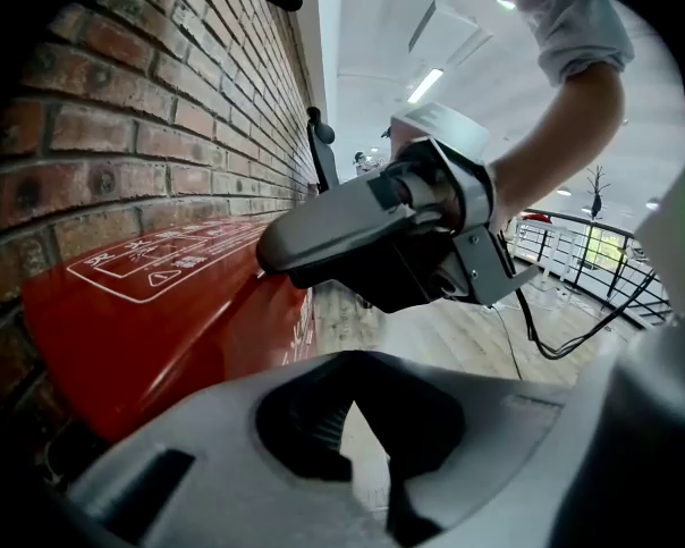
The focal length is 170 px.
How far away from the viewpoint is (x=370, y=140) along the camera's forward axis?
11.239ft

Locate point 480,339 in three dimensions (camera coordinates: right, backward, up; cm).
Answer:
(71.2, -71.7, -34.8)

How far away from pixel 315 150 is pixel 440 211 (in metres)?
0.92

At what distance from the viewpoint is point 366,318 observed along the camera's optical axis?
91.4 cm

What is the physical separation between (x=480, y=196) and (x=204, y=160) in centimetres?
43.9

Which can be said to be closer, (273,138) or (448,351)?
(273,138)

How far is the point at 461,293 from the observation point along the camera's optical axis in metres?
0.11

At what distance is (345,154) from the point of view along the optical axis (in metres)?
3.82

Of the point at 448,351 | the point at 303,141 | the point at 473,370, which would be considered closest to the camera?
the point at 473,370

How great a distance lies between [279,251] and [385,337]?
781mm

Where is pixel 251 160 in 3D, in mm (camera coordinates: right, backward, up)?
(-285, -437, 350)

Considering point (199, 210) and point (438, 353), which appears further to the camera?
point (438, 353)

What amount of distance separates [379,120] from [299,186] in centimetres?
349.5

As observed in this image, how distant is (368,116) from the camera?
2.91 meters

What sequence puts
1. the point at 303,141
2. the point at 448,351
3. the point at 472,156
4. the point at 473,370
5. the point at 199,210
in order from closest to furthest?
the point at 472,156
the point at 199,210
the point at 473,370
the point at 448,351
the point at 303,141

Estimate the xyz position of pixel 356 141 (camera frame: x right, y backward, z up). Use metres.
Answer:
(0.327, -3.487, 3.192)

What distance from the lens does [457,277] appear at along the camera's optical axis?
0.361ft

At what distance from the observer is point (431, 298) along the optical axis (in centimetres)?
13.8

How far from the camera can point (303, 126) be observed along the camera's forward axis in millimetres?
995

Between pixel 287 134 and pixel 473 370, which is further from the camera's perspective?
pixel 287 134

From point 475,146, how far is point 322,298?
1037 millimetres

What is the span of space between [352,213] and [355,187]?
0.68 inches

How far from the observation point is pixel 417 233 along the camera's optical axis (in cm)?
12.0
